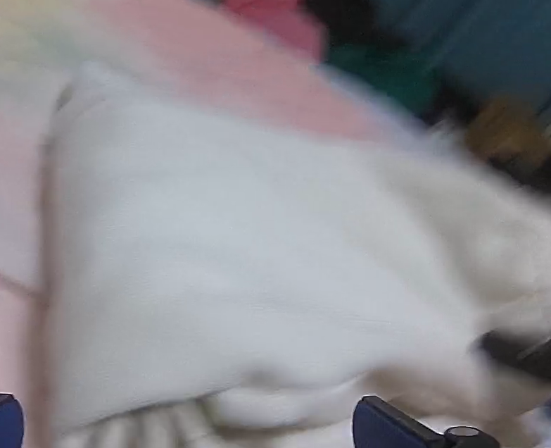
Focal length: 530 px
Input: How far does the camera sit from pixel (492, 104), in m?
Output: Somewhere near 1.862 metres.
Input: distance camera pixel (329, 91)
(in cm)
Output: About 72.4 centimetres.
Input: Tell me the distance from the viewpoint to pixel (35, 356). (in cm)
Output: About 20.9 centimetres from the camera.
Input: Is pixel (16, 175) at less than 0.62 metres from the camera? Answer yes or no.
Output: Yes
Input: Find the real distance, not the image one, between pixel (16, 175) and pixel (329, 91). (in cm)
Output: Roughly 52.4 centimetres.
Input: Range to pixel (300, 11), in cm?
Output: 144.0 centimetres, roughly.
